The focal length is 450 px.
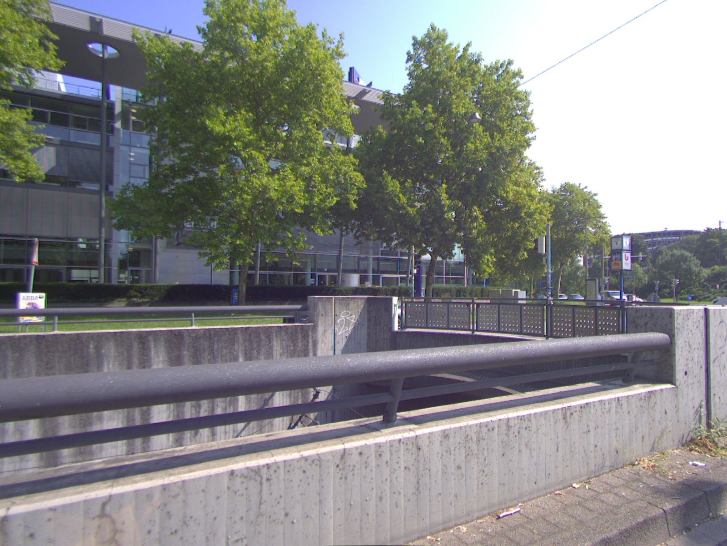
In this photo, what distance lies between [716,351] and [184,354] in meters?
11.4

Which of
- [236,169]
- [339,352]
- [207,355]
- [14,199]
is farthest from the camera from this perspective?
[14,199]

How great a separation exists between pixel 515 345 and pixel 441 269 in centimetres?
3415

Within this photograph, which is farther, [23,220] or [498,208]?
[23,220]

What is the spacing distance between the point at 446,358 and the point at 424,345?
0.61 metres

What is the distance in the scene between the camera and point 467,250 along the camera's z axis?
26210mm

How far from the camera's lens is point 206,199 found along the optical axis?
19936 mm

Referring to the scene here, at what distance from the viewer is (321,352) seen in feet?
34.5

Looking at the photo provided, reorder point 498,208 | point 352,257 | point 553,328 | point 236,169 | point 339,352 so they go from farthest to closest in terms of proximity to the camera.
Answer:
point 352,257
point 498,208
point 236,169
point 339,352
point 553,328

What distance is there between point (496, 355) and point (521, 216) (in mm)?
19733

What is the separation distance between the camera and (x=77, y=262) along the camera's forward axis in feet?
125

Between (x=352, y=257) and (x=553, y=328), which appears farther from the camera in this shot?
(x=352, y=257)

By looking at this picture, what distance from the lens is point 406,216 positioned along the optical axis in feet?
76.5

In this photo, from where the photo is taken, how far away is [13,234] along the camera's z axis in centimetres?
3610

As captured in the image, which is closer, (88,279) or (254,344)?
(254,344)

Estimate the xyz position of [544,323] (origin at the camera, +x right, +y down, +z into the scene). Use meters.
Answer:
(3.57, 0.95, 8.67)

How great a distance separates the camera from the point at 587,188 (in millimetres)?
59291

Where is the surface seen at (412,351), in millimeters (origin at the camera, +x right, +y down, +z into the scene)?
(1188, 1792, 10654)

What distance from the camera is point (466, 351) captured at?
32.6 ft

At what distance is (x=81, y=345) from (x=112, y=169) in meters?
34.9

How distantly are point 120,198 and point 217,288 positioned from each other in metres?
11.7

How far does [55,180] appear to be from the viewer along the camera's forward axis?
123 feet

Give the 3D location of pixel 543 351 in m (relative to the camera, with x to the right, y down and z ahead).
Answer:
(3.46, 1.45, 8.44)
